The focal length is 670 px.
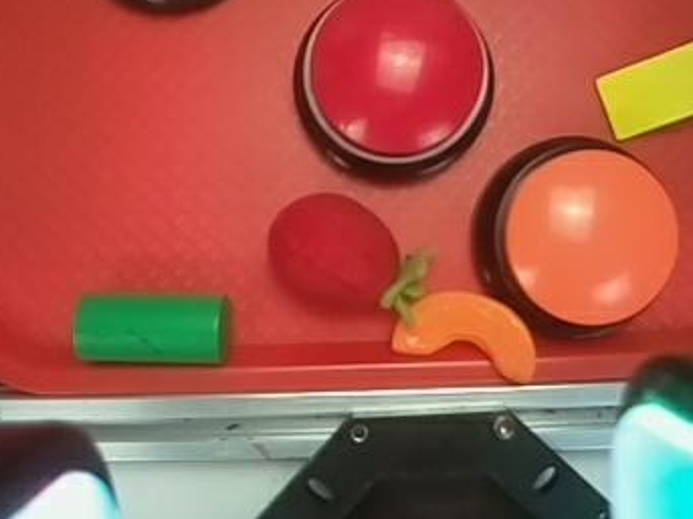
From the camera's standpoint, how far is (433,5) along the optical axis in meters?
0.261

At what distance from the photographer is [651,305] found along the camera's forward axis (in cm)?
29.0

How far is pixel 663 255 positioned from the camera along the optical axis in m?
0.260

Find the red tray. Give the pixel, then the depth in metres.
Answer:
[164, 235], 0.294 metres

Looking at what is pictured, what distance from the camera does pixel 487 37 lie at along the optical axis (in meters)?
0.291

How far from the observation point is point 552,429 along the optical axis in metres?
0.287

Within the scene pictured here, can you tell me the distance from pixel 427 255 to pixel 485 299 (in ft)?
0.101

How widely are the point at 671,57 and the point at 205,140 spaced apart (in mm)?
211

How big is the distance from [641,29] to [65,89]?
26.2 cm

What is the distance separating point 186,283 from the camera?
0.962 ft

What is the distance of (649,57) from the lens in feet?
0.949

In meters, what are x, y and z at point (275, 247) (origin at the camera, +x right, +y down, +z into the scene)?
(-0.029, -0.005, 0.279)

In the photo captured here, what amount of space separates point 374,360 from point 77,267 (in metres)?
0.136

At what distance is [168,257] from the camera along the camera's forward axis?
0.964 ft

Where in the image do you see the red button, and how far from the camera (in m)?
(394, 73), 0.258 m

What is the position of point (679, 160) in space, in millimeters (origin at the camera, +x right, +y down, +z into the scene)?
(151, -44, 291)

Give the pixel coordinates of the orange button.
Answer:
(588, 235)
